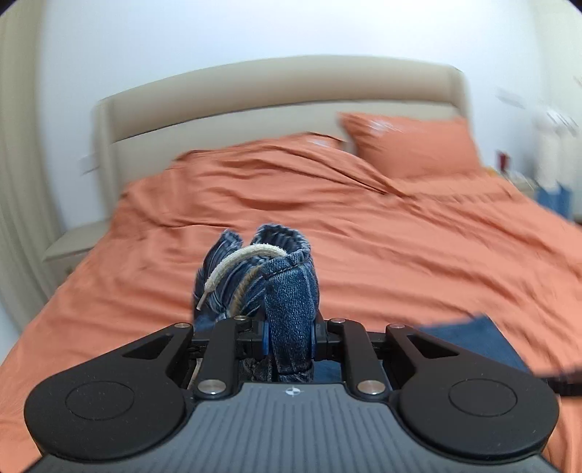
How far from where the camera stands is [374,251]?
0.571m

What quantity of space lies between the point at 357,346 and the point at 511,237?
0.705 metres

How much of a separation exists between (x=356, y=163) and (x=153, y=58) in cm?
108.6

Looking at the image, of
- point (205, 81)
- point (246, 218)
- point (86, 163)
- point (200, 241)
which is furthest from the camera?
point (86, 163)

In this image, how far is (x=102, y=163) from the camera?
103.7cm

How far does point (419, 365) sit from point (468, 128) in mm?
1396

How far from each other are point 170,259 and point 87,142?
1098mm

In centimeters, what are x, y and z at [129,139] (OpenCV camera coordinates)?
(-76.2, -48.2, 104.7)

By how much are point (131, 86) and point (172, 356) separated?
56.69 inches

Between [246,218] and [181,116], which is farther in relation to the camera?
[181,116]

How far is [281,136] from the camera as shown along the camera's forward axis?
1.082m

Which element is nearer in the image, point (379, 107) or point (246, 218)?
point (246, 218)

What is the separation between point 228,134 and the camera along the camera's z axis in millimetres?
1071

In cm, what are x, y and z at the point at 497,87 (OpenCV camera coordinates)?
(134.1, -101.2, 116.7)

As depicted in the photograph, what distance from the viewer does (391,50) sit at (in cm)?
105.4

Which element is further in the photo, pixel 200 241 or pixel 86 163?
pixel 86 163

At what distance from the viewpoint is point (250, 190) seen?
2.713ft

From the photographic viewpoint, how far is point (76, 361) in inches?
13.12

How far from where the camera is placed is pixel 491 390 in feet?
0.156

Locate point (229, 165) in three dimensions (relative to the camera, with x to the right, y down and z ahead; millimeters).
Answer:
(-205, -255, 862)

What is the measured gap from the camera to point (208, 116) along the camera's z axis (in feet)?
3.492

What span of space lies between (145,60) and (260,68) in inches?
23.24

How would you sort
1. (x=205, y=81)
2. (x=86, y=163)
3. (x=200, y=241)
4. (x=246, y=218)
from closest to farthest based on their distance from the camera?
(x=200, y=241)
(x=246, y=218)
(x=205, y=81)
(x=86, y=163)
